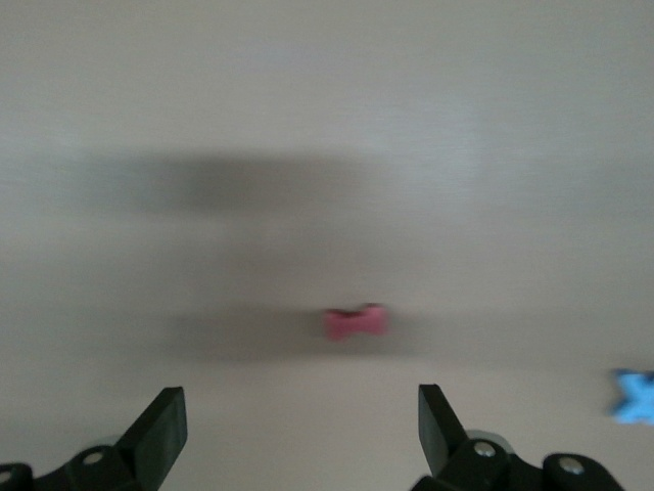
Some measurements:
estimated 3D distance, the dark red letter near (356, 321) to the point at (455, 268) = 6.3 cm
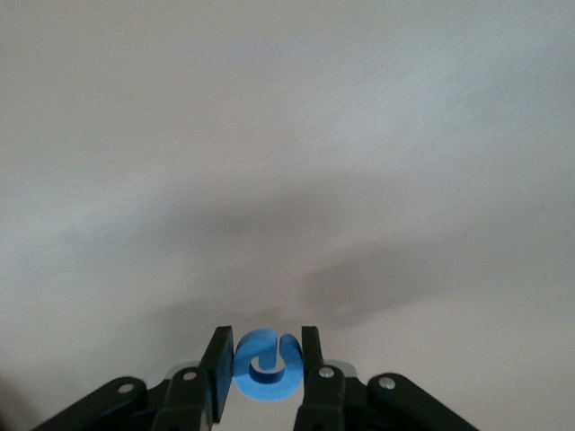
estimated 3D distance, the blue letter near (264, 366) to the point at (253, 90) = 14.1 cm
